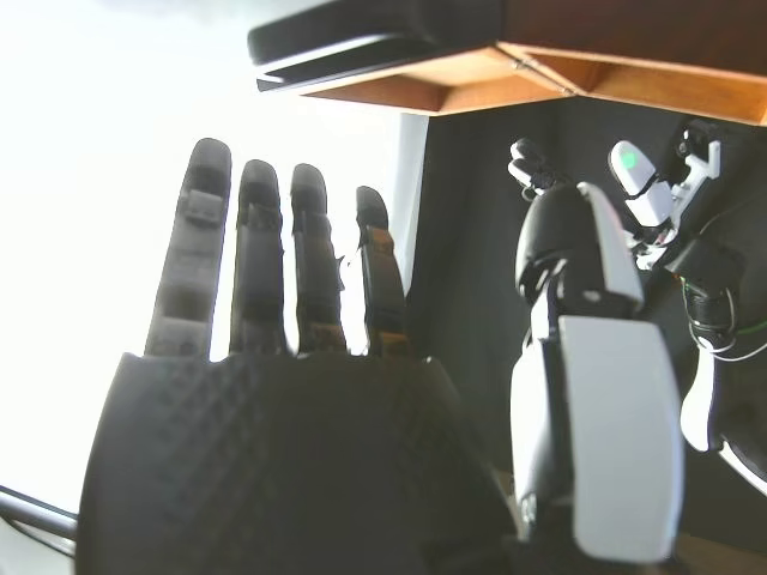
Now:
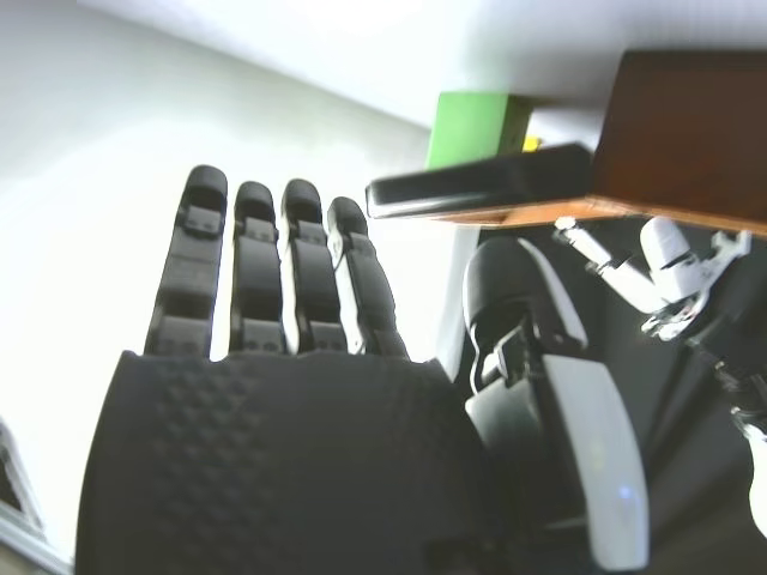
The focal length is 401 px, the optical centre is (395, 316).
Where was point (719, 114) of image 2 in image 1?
out of view
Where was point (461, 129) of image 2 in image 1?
out of view
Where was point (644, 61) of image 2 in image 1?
out of view
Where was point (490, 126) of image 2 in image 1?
out of view
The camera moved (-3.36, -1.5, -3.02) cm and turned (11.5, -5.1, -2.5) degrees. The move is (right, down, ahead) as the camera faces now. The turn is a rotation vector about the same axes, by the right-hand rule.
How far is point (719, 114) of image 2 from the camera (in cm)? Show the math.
Match in image 1: out of view, so can't triangulate
Depth ≈ 16.8 cm
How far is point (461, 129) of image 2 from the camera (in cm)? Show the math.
Match in image 1: out of view, so can't triangulate
Depth ≈ 31.5 cm
